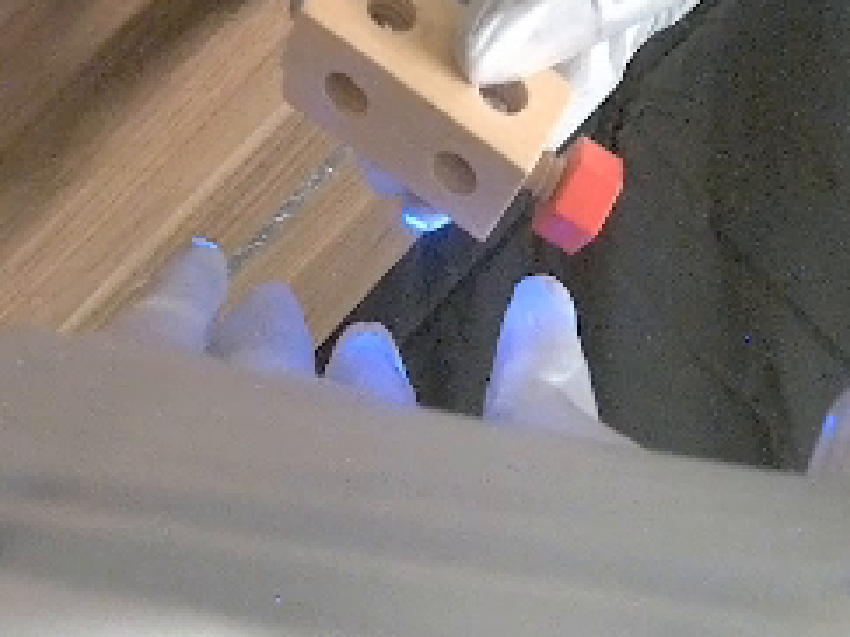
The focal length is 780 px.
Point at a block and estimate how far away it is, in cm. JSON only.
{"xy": [421, 78], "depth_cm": 19.7}
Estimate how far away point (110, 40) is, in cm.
24.1
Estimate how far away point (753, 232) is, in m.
0.706
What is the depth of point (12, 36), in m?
0.211
